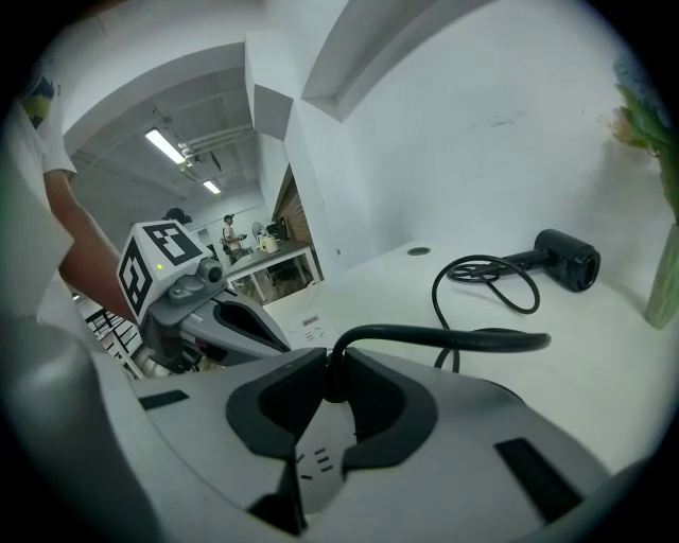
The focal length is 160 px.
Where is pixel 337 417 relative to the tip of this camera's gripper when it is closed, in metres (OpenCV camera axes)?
(0.006, 0.077, 0.004)

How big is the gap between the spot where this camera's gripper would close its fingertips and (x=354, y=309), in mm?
176

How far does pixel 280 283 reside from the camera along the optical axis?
297.4cm

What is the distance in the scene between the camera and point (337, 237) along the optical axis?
0.727 metres

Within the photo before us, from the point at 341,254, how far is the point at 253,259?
111.2cm

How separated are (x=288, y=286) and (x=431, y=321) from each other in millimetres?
2699

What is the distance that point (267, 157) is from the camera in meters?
1.998

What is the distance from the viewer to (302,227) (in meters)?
2.164

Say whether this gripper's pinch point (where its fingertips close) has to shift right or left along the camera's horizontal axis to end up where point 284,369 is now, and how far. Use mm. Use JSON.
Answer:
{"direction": "left", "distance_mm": 20}

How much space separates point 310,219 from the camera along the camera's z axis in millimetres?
959

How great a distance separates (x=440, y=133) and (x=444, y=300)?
1.405ft

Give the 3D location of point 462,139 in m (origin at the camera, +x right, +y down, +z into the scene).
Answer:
(0.298, -0.315, 0.266)

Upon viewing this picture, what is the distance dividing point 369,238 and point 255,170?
18.205 feet

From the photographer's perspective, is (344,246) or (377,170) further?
(344,246)

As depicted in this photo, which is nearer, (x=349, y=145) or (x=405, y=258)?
(x=405, y=258)

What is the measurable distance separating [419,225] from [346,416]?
0.551 metres

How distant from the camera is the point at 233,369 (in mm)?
61

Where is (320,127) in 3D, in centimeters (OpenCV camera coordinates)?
(-8.2, -63.9, 58.3)

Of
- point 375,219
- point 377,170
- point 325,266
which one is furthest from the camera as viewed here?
point 325,266

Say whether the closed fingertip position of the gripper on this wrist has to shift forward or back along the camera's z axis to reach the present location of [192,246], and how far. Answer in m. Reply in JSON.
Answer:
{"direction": "forward", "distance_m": 0.034}

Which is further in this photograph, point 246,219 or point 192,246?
point 246,219

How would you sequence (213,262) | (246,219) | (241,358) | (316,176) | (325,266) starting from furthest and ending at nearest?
1. (246,219)
2. (325,266)
3. (316,176)
4. (213,262)
5. (241,358)

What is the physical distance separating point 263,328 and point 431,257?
403 millimetres

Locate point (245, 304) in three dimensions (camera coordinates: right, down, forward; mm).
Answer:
(-111, 43, 172)

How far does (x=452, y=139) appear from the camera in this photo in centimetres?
28.6

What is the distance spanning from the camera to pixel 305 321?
0.230 meters

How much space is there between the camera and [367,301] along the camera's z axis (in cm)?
28.8
